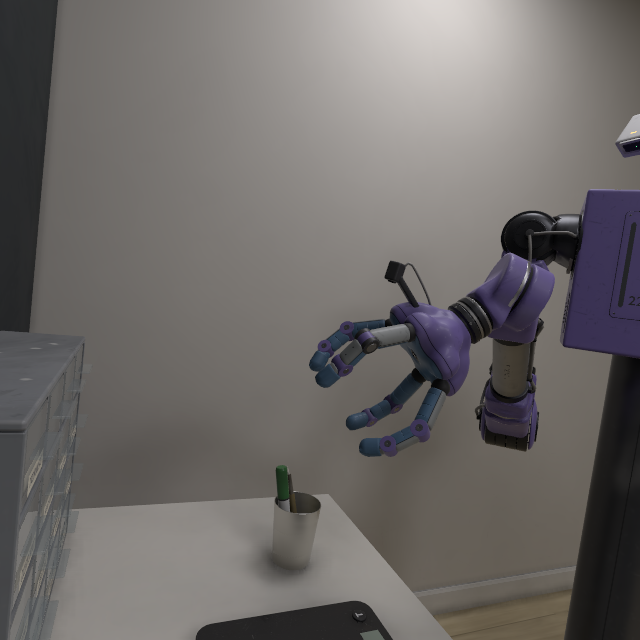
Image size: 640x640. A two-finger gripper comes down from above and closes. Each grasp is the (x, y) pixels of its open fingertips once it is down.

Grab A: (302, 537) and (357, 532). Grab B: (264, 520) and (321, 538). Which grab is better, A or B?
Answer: B

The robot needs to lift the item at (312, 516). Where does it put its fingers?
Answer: [[264, 527], [324, 533]]

